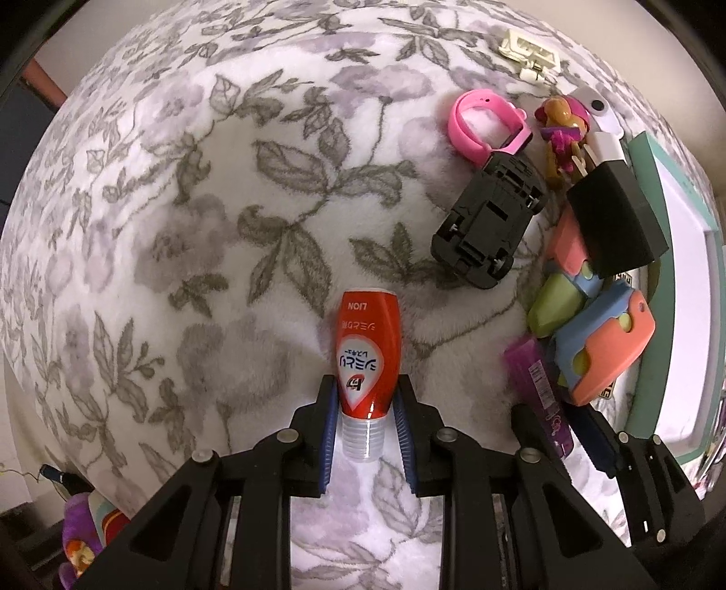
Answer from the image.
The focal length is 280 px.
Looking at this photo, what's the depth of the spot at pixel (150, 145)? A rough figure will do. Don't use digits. one hundred thirty-four millimetres
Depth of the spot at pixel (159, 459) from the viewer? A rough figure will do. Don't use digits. one hundred twenty millimetres
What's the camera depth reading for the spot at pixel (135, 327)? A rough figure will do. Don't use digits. one hundred twenty-six millimetres
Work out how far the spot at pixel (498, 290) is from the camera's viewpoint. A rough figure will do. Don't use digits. one hundred twenty-nine millimetres
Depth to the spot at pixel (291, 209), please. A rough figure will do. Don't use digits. one hundred thirty millimetres
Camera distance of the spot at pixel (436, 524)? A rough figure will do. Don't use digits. one hundred nineteen millimetres
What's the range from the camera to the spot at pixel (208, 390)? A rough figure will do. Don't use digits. one hundred twenty-four millimetres
